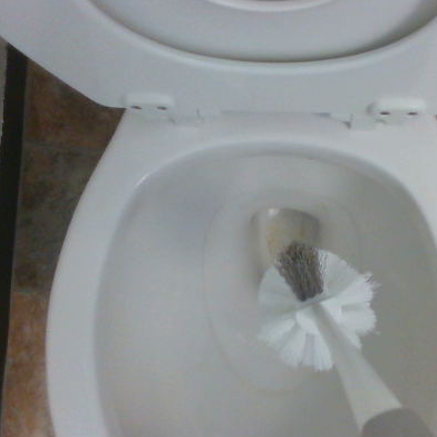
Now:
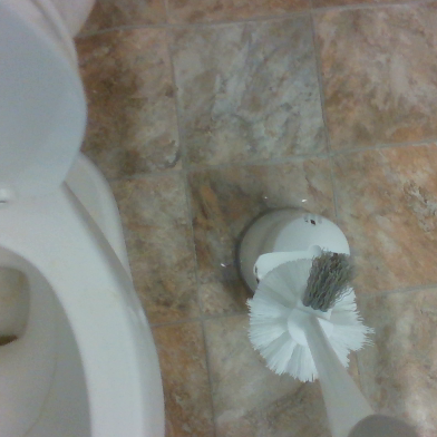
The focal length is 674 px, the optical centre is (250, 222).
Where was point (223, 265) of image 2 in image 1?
out of view
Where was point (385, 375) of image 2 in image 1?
out of view
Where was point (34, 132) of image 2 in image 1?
out of view
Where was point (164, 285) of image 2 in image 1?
hidden
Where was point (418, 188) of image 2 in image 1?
out of view
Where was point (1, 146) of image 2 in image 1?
out of view
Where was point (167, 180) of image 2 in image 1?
hidden
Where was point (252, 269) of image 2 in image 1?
out of view
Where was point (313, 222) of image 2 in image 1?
out of view
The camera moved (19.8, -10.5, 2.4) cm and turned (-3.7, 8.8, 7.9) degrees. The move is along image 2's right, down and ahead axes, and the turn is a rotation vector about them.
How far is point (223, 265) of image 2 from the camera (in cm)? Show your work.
Match in image 1: out of view, so can't triangulate
Depth by eye ~ 89.7 cm
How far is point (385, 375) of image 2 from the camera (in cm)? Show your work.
Match in image 1: out of view, so can't triangulate
Depth by eye ~ 89.8 cm
